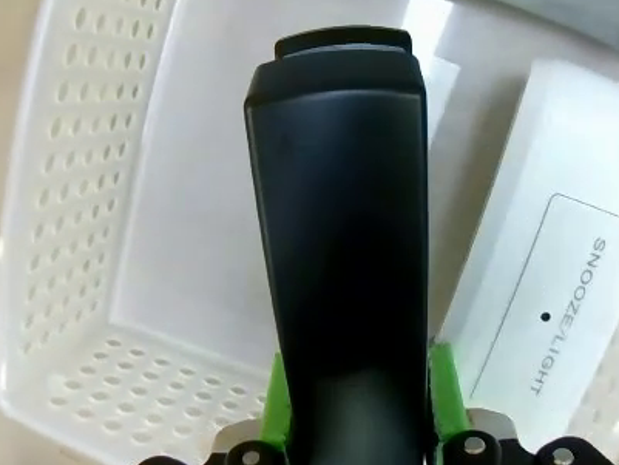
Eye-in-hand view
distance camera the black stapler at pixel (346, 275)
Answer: roughly 4.0 inches
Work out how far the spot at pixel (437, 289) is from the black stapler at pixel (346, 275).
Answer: roughly 5.4 inches
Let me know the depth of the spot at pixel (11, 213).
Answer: roughly 6.6 inches
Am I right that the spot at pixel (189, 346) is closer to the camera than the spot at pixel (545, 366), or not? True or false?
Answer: false
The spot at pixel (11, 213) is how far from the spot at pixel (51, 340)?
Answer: roughly 2.5 inches
